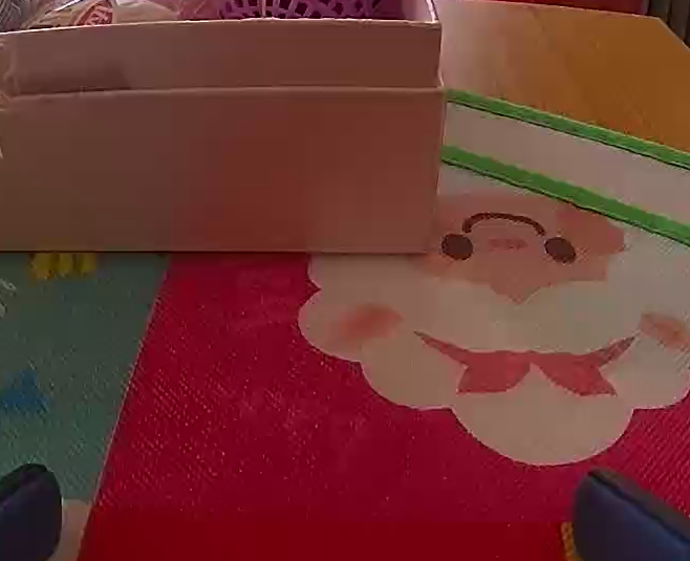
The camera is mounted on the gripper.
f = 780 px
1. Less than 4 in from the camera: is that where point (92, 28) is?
no
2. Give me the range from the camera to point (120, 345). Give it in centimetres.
about 19.0 cm
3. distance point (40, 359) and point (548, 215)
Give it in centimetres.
about 15.6 cm
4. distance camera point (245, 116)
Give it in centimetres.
about 19.2 cm
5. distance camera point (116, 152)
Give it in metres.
about 0.197 m
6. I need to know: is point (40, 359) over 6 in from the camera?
yes
